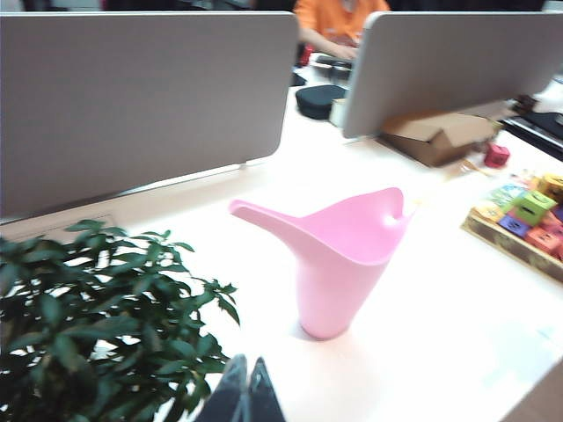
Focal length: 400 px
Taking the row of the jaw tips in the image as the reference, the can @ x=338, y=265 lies above it.
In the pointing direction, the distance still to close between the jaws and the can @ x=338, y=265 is 0.315 metres.
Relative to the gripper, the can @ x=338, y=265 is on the right.
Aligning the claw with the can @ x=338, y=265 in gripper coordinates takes 0.064 metres right and 0.202 metres down.
